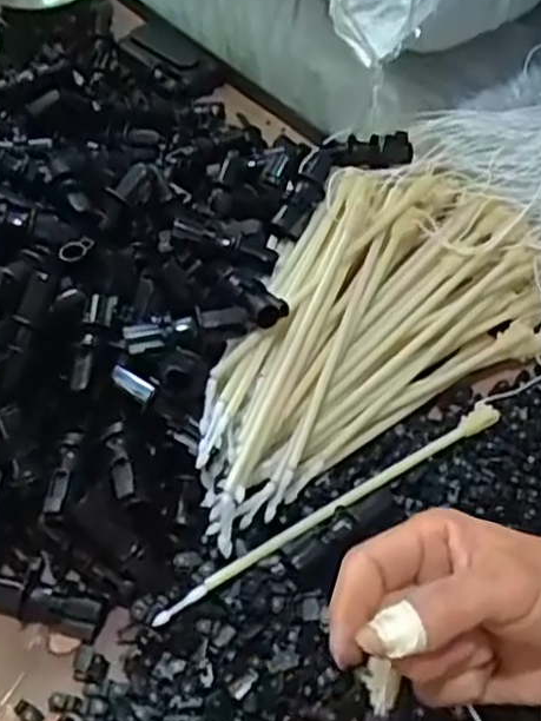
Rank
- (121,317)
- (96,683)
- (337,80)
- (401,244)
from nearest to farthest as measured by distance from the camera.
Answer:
1. (96,683)
2. (121,317)
3. (401,244)
4. (337,80)

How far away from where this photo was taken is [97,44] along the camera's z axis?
0.716 meters

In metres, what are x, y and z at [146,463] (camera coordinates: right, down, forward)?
(-0.068, 0.057, 0.451)

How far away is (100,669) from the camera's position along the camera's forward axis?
0.409 metres

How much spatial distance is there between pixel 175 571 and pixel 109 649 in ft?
0.163

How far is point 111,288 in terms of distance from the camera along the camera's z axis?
0.474 metres

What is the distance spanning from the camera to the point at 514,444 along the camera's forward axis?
476 millimetres

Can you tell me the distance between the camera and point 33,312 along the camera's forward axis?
0.438m

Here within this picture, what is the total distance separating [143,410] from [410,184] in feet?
0.761

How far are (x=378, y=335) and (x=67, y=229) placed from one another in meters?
0.195

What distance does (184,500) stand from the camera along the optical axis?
1.488 feet

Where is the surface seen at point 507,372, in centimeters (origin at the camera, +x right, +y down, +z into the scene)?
(15.2, 0.8, 51.3)

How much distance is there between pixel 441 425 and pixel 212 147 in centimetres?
28.4

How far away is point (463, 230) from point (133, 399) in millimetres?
242

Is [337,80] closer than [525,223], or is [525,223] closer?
[525,223]

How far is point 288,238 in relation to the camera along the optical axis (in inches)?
20.38

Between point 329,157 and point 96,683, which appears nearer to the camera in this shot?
point 96,683

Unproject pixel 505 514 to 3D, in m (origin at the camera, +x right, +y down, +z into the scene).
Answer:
(0.130, 0.085, 0.446)

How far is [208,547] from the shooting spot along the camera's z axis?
1.424 feet

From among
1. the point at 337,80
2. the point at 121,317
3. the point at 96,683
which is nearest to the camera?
the point at 96,683

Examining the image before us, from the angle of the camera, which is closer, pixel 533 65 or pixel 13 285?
pixel 13 285

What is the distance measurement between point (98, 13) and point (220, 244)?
0.403 m

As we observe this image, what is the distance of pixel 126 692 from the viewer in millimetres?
399
